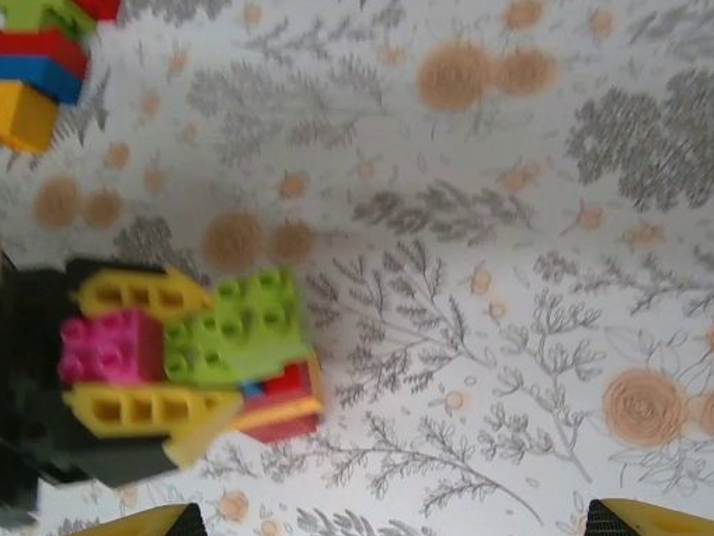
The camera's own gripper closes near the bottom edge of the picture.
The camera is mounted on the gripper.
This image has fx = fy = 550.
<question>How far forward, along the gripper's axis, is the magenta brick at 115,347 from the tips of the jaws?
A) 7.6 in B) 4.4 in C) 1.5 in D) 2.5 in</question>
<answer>B) 4.4 in</answer>
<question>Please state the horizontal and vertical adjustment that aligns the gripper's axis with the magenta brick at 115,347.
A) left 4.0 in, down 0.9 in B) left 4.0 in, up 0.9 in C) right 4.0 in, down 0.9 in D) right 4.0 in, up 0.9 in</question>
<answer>A) left 4.0 in, down 0.9 in</answer>
